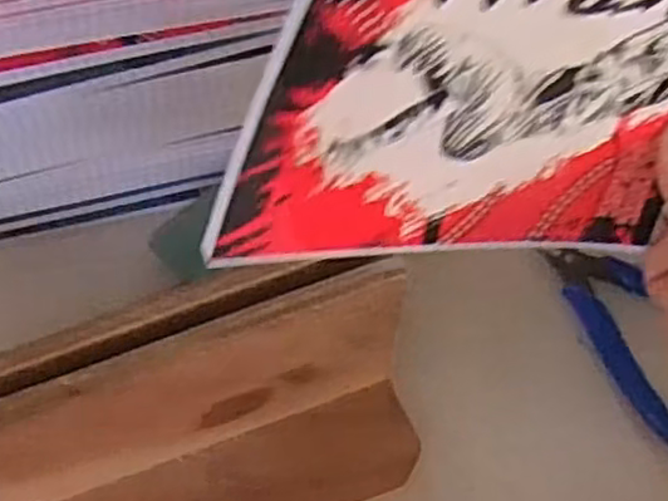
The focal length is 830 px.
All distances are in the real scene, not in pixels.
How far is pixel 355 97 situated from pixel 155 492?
224 millimetres

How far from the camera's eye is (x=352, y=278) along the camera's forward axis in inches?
12.63

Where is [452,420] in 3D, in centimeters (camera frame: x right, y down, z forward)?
(6.1, 8.8, 43.1)

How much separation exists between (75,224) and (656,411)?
0.312 meters

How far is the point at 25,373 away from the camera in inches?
11.56

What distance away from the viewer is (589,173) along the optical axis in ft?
1.120

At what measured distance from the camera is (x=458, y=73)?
266 millimetres

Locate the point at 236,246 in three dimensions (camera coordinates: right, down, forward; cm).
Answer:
(-3.3, -0.1, 28.3)

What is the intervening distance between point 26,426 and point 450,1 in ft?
0.686

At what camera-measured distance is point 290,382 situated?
1.214 ft

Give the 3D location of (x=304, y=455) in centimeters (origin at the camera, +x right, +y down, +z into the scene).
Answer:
(-1.4, 9.9, 39.4)

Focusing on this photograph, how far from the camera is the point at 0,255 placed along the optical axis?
17.66 inches

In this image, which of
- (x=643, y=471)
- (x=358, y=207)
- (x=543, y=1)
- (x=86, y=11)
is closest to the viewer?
(x=543, y=1)

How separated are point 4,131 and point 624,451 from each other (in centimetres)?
33.5

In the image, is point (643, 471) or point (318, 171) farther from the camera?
point (643, 471)

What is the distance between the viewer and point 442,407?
0.431m

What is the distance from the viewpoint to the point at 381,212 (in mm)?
304

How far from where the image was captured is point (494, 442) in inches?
16.91

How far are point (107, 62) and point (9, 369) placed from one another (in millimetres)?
147

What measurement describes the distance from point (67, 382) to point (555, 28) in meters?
0.200

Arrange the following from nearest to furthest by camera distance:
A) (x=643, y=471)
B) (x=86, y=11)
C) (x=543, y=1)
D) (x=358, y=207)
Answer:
(x=543, y=1) → (x=358, y=207) → (x=86, y=11) → (x=643, y=471)

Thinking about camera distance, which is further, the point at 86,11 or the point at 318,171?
the point at 86,11
